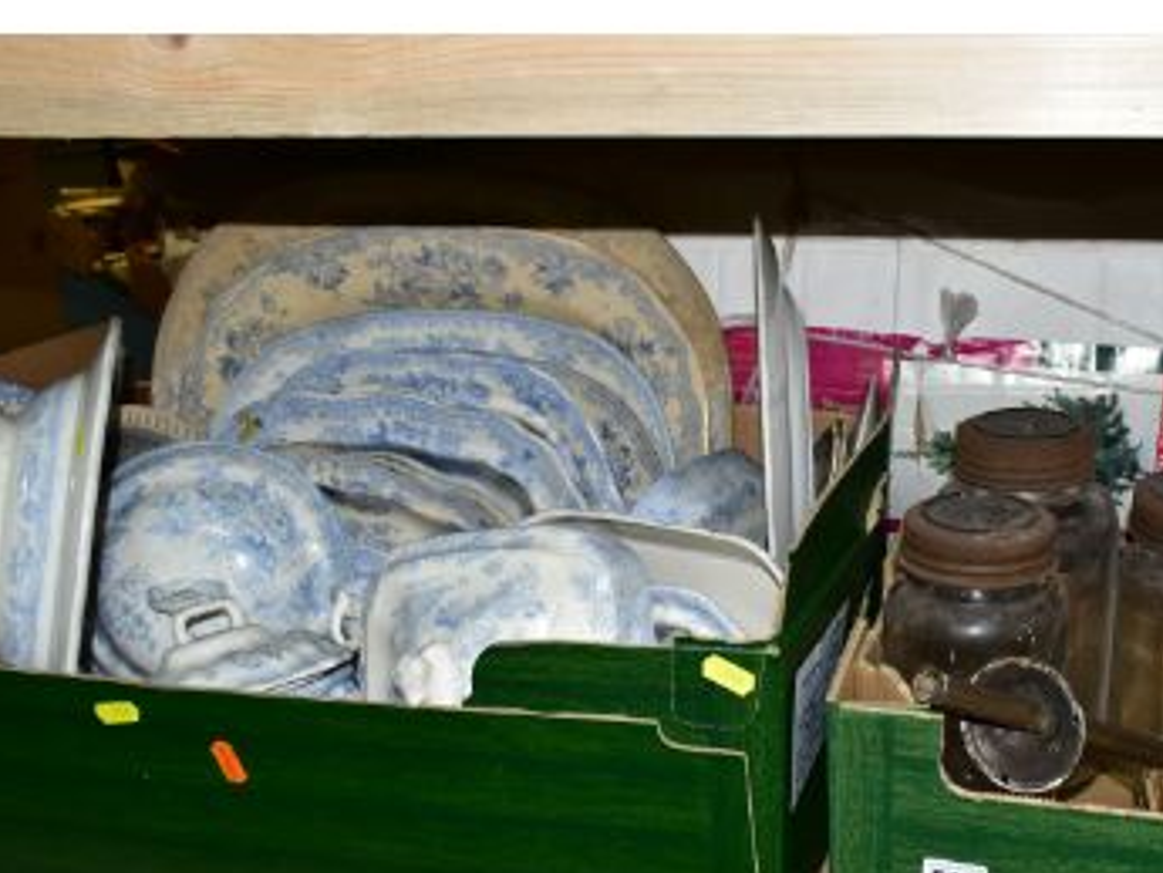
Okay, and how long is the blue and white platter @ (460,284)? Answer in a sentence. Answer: I'd put the blue and white platter @ (460,284) at 0.34 meters.
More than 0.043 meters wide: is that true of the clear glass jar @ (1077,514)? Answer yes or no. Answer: Yes
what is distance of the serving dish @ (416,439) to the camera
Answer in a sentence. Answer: The depth is 1.25 meters.
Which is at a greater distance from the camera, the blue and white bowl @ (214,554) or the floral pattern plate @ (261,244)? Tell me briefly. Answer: The floral pattern plate, I'd say.
